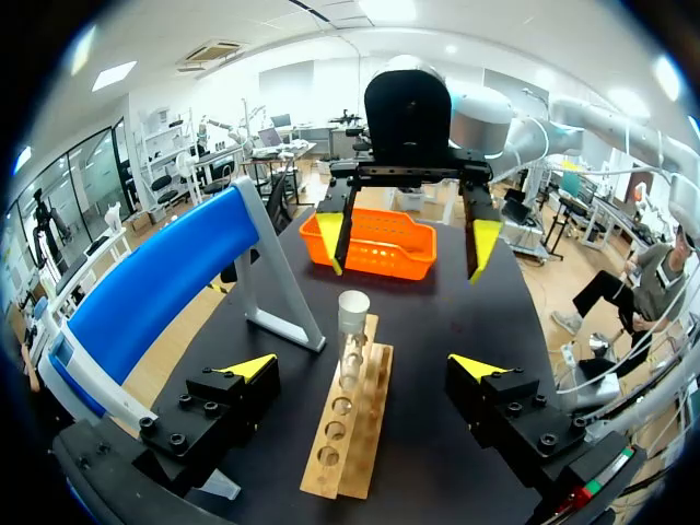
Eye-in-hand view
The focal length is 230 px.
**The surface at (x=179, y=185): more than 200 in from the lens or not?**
nope

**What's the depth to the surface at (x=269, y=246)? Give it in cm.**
25 cm

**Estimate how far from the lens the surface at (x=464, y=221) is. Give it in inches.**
95 in

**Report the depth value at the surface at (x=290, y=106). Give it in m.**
4.35 m

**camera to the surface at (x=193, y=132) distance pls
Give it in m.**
2.93 m

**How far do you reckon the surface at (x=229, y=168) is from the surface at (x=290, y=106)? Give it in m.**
3.92 m

